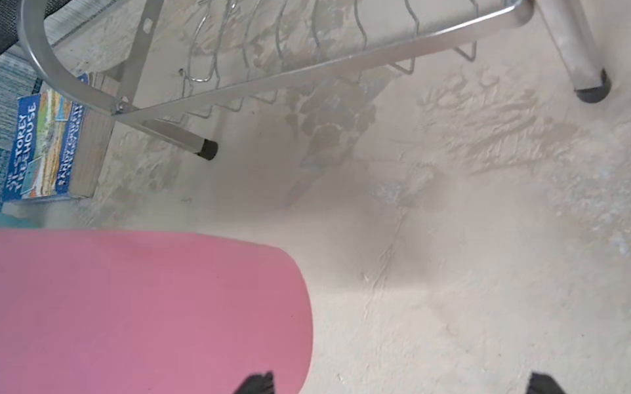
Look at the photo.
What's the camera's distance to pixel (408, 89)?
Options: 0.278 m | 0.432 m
0.278 m
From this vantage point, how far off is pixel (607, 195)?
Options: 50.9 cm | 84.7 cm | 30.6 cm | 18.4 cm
18.4 cm
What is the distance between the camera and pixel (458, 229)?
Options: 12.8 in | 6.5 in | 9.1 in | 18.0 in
9.1 in
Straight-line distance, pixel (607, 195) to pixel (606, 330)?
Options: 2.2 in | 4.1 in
2.2 in
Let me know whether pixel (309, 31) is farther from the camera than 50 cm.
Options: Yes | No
No
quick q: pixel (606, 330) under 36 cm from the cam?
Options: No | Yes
Yes
